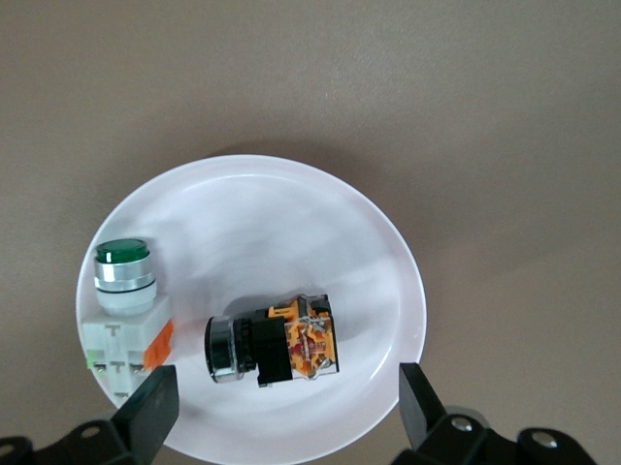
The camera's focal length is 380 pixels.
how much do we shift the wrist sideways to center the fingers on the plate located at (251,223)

Left 0.9 in

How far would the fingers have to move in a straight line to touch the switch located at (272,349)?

1.3 in

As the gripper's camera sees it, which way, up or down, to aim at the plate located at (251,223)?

Up

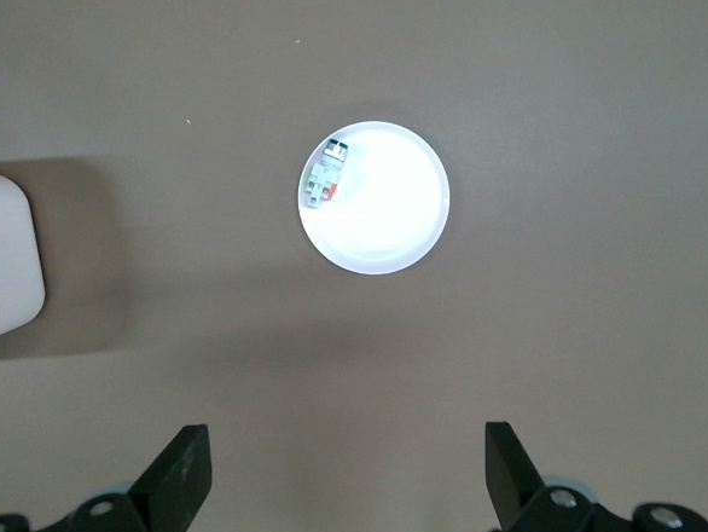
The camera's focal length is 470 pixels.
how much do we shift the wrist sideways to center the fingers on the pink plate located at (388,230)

Right 1.1 in

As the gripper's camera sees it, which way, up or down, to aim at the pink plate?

Up

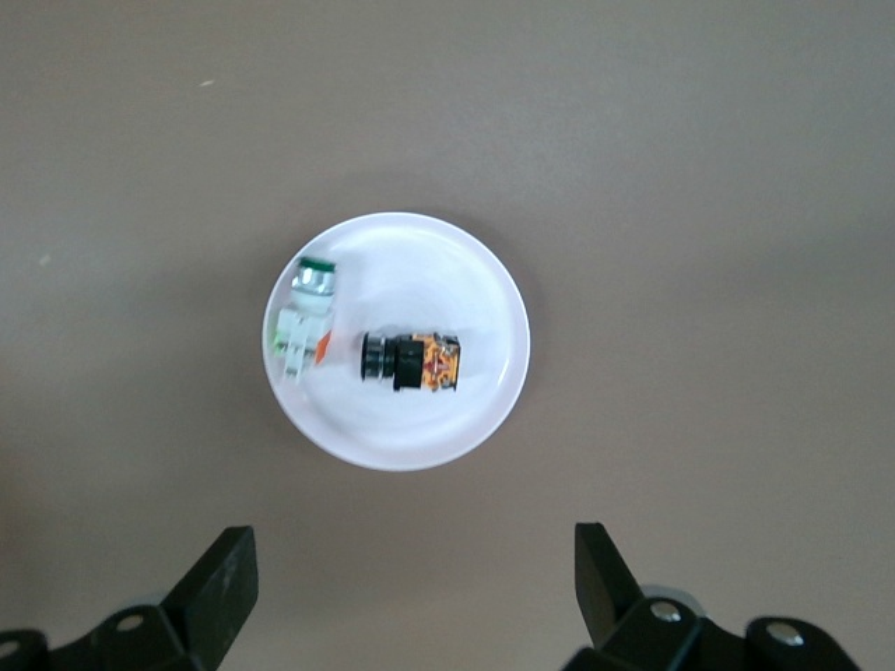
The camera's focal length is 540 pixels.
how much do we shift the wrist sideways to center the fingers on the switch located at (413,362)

Left 0.5 in

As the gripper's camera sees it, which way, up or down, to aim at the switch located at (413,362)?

Up

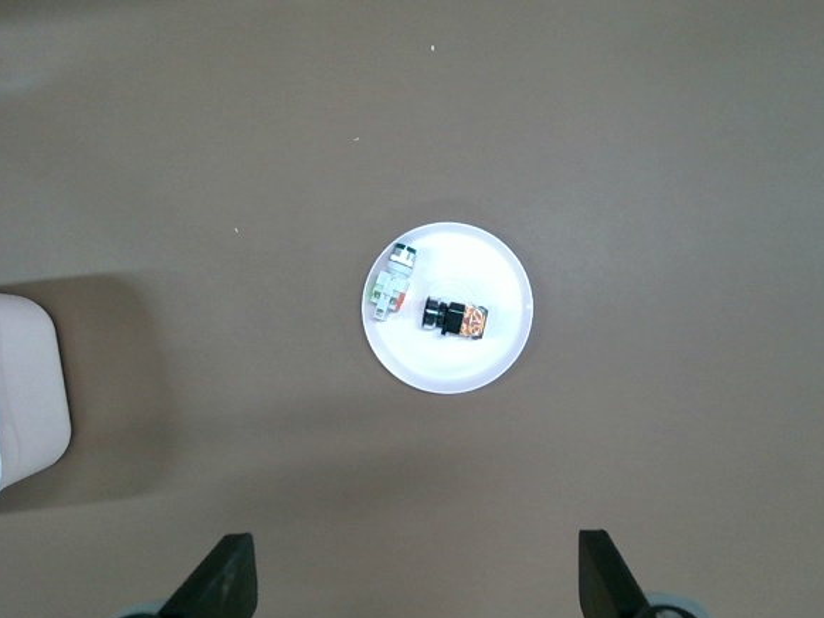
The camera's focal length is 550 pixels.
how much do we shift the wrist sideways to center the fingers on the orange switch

Right 0.8 in

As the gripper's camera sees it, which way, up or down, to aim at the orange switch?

Up

